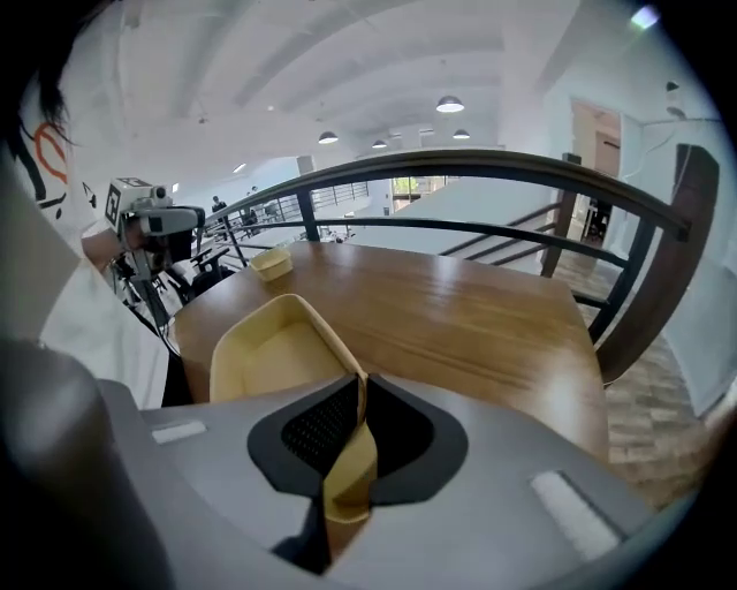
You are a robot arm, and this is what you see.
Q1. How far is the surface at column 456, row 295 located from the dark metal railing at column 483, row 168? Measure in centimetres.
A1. 40.6 centimetres.

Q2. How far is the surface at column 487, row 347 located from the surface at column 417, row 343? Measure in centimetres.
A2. 10.4 centimetres.

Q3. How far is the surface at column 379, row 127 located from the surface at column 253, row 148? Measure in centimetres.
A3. 392.8 centimetres.

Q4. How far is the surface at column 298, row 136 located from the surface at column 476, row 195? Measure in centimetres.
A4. 535.6 centimetres.

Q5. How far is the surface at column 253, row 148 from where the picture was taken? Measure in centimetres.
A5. 344.5 centimetres.

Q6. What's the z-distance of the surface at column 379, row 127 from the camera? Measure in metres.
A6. 4.499 metres.

